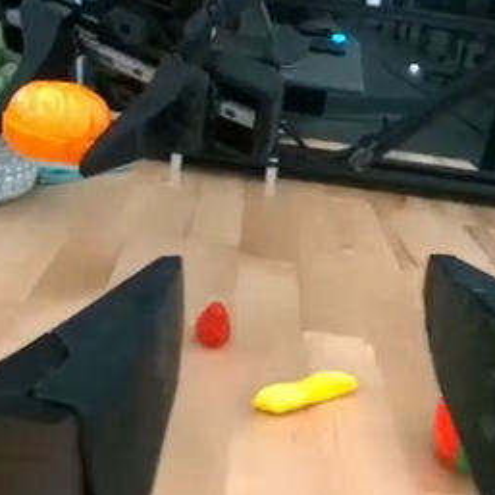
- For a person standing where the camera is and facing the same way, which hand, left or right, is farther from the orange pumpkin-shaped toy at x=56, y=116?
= right
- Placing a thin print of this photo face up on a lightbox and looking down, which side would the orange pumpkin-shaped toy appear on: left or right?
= left
